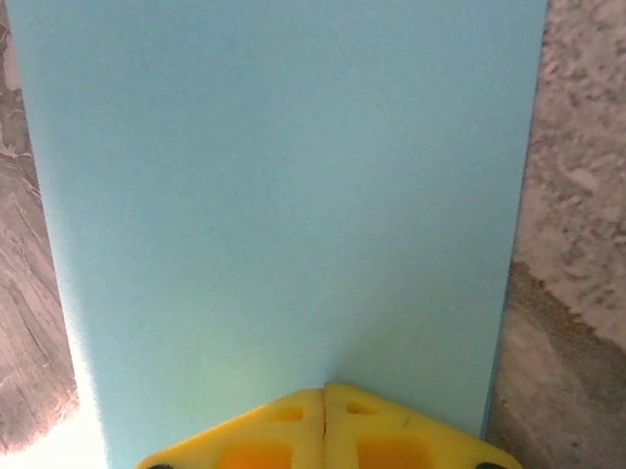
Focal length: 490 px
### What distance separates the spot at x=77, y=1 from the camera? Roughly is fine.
approximately 5 inches

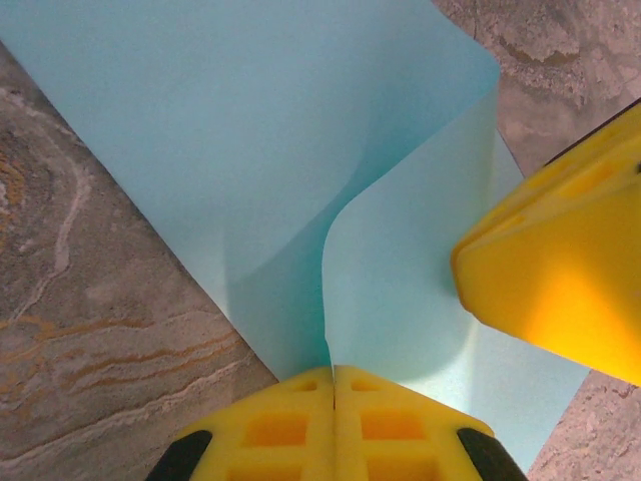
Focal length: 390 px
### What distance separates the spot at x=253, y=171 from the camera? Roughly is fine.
approximately 4 inches

